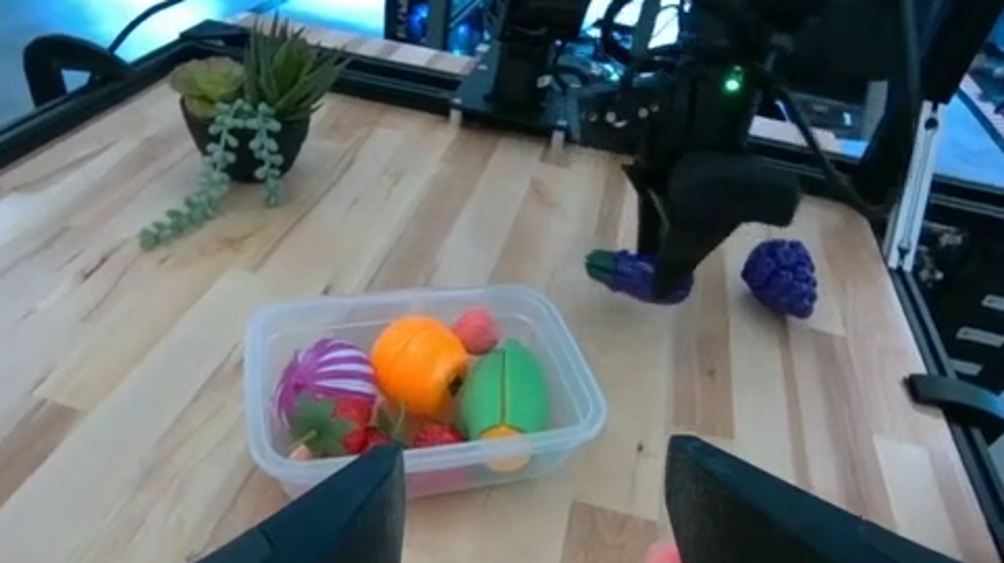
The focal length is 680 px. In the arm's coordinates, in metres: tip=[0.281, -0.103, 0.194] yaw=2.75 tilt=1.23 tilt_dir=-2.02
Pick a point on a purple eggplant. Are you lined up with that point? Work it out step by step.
Purple eggplant: pixel (635, 277)
Spot straight below the gripper: below the image
Gap right in the image: about 0.127 m
Gap up in the image: about 0.313 m
Image right, in the arm's axes = (cos(yaw), sin(yaw)) = (cos(2.75), sin(2.75)) = (-0.924, 0.382)
Image up, in the arm's axes = (-sin(yaw), cos(yaw)) = (-0.382, -0.924)
Move = gap right * image right + gap up * image up = 0.127 * (-0.924, 0.382) + 0.313 * (-0.382, -0.924) = (-0.237, -0.241) m
Goal = tip + move = (0.281, -0.103) + (-0.237, -0.241) = (0.044, -0.344) m
Length of the move = sqrt((-0.237)^2 + (-0.241)^2) = 0.338 m
Lined up (within 0.02 m)? 0.338 >= 0.02, so no
